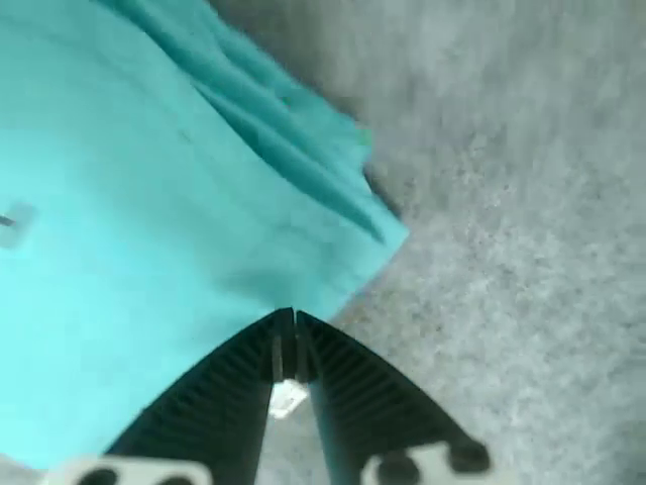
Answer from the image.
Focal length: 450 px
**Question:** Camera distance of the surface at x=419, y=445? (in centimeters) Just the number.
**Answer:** 8.2

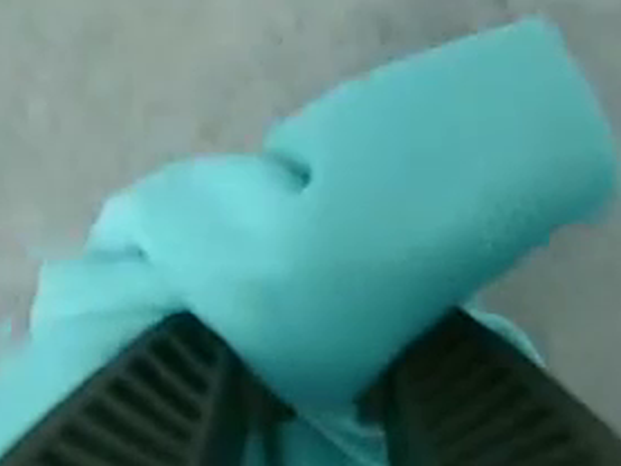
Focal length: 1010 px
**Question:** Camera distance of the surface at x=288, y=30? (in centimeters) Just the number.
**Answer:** 33.1

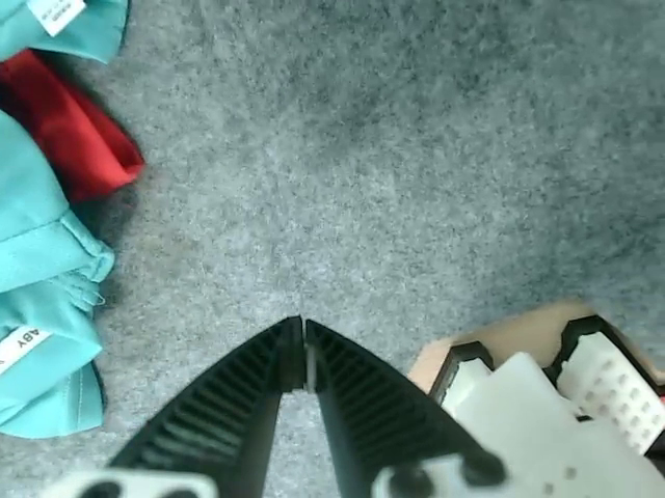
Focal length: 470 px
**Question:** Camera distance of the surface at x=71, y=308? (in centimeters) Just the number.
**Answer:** 17.5

